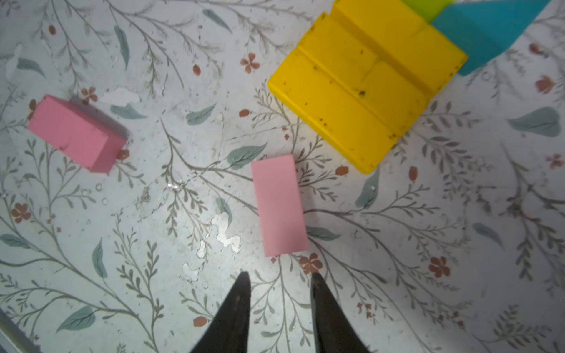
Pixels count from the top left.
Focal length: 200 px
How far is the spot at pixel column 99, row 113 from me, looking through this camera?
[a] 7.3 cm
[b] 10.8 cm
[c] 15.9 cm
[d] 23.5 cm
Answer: [c]
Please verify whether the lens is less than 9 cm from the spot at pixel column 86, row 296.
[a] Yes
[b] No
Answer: [b]
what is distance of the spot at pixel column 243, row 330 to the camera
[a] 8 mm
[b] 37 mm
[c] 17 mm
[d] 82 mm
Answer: [d]
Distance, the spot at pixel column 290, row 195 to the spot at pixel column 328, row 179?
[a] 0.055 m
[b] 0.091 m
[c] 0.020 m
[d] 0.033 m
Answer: [d]
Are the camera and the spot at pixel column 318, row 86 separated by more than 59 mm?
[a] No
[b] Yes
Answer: [b]
